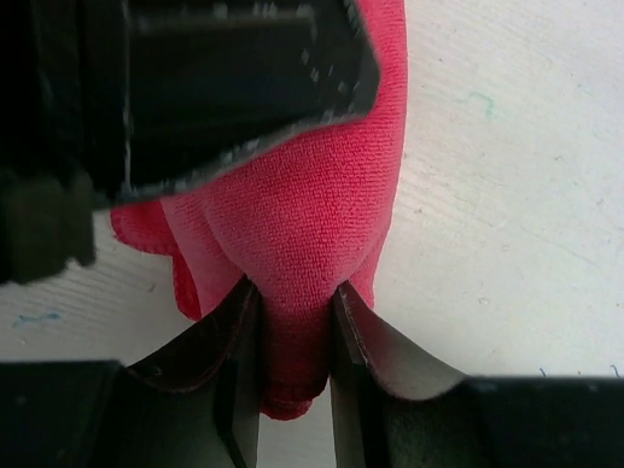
Operator: what depth is the pink towel located at (314,208) at
Round it.
Robot: 12 cm
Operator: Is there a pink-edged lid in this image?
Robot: no
Operator: Is the spot at pixel (502,255) nearer to the camera than the spot at pixel (339,50), or the other way round?
Robot: the spot at pixel (339,50)
